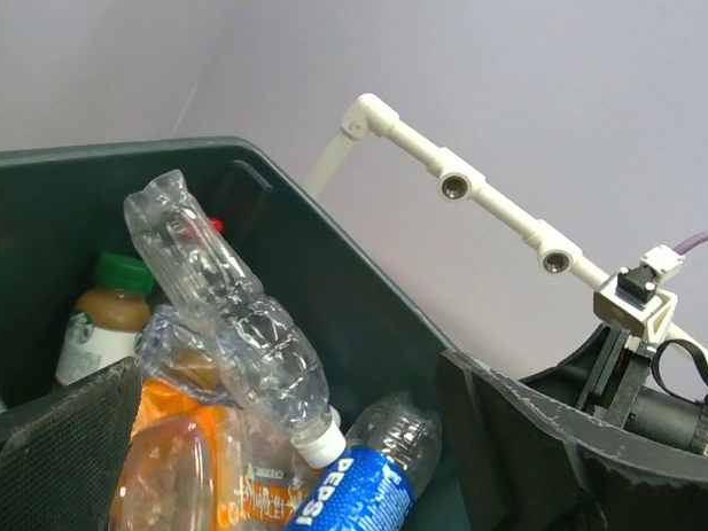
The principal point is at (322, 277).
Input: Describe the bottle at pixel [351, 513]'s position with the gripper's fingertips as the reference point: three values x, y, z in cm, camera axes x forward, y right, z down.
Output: 13.8, 2.4, 11.2
